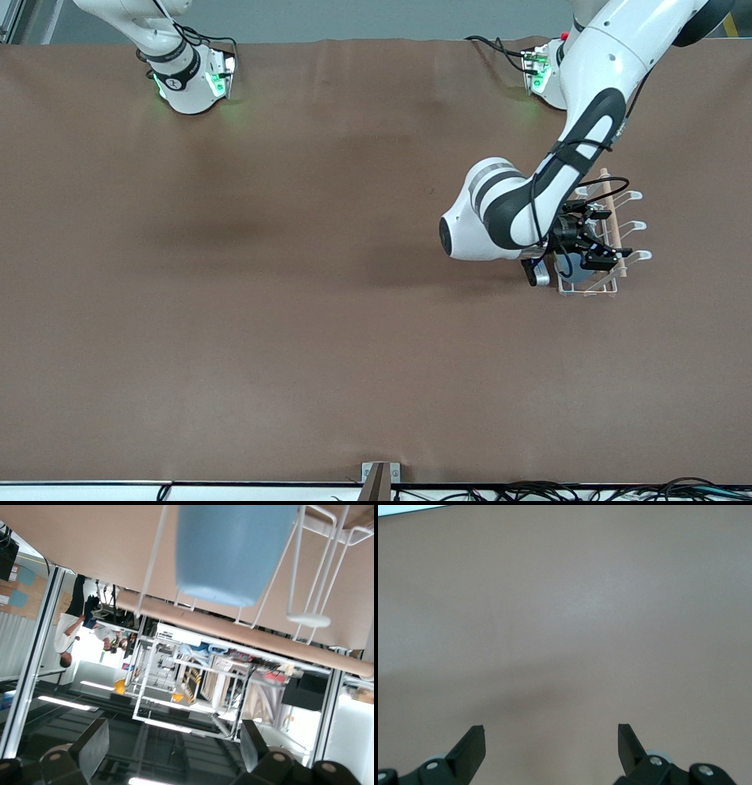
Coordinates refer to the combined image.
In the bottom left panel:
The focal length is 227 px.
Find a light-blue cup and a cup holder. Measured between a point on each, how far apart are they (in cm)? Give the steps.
Light-blue cup: at (233, 552), depth ≈ 13.2 cm
Cup holder: at (318, 619), depth ≈ 14.1 cm
Difference across the image ≈ 6.7 cm
Depth difference = 14.1 - 13.2 = 0.9 cm
Straight-line distance = √(difference across the image² + depth difference²) = √(6.7² + 0.9²) = 6.8 cm
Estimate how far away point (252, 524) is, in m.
0.130
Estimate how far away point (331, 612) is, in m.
0.558
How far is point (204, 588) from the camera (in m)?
0.140
